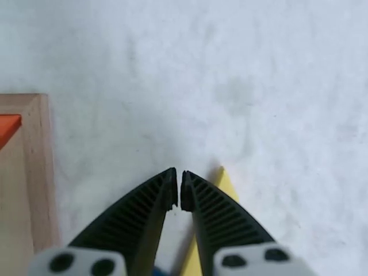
Where along the depth axis is the tray at pixel (43, 167), counting from the camera? Roughly is fine.
Roughly 6 inches from the viewpoint.

Please compute the straight-line distance between the spot at (101, 76) and the tray at pixel (43, 167). Roughly is fine.
2 inches

dist the spot at (258, 250) to the spot at (367, 128)? Roughly is fine.
My estimate is 4 inches.

Could you check which is nearer to the camera, the spot at (315, 104) or the spot at (258, 250)?
The spot at (258, 250) is closest.

The spot at (327, 171): less than 3.8 inches from camera? Write 1 for yes and 0 for no.
0

How far away does the spot at (367, 128) sit from the point where this was shot? Roughly is fine.
Roughly 5 inches from the viewpoint.

